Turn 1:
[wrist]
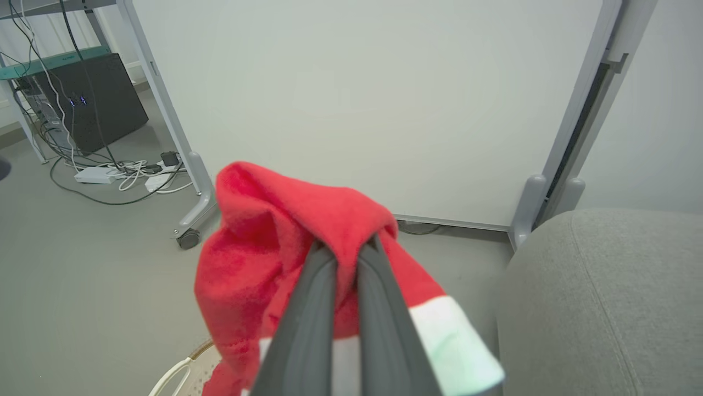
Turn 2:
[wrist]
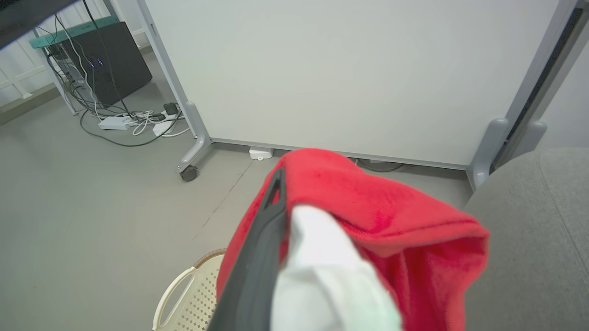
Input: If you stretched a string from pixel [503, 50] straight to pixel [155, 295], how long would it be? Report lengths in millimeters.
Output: ~965 millimeters.
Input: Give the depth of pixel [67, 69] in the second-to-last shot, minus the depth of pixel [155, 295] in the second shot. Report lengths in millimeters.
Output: 671 millimeters.
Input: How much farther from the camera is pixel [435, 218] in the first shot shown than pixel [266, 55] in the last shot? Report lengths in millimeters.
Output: 133 millimeters.
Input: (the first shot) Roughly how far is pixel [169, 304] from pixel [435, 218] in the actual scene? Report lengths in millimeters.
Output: ~727 millimeters.
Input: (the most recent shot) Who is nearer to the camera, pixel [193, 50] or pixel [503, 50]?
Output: Pixel [503, 50].
